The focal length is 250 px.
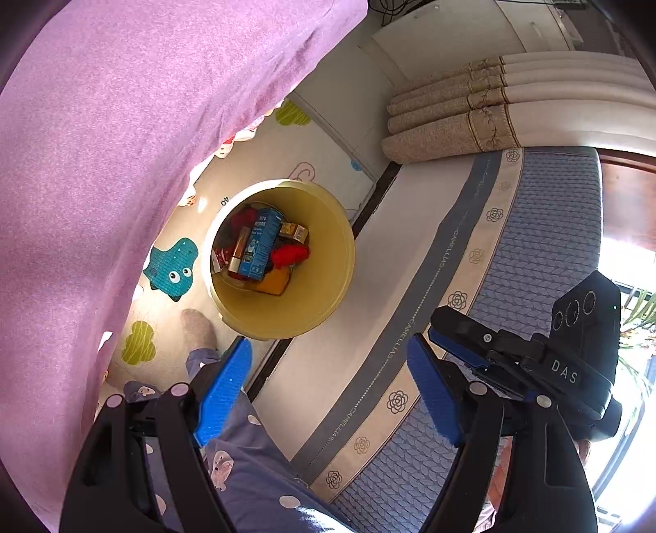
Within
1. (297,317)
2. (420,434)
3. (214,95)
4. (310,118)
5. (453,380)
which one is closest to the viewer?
(453,380)

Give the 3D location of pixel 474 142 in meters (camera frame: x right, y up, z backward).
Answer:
(0.348, 0.315, -0.469)

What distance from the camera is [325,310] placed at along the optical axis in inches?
18.94

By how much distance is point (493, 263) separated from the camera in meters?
0.361

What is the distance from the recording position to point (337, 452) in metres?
0.375

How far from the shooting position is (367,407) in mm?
390

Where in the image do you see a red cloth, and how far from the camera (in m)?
(289, 254), 0.589 m

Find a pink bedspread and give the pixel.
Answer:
[103, 164]

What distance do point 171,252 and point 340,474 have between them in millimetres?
608

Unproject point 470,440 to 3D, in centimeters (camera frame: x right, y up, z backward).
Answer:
(4.2, -4.9, -5.4)

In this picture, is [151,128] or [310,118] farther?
[310,118]

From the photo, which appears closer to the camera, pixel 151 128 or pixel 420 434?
pixel 151 128

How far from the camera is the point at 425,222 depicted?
54.9 cm

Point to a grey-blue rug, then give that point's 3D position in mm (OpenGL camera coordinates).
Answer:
[533,254], at (332, 31, -309)

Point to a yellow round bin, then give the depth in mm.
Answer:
(328, 287), 518 mm

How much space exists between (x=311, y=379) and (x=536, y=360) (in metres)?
0.518

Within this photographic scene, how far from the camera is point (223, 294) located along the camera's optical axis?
45.9cm

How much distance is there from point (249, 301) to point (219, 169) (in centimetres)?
33.6

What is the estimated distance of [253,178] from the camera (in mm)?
602

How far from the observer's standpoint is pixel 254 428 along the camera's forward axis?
0.364 m

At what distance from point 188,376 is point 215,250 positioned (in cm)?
37.6

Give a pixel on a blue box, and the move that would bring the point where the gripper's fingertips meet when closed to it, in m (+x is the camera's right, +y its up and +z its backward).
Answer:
(260, 242), offset (-0.159, 0.109, -0.446)
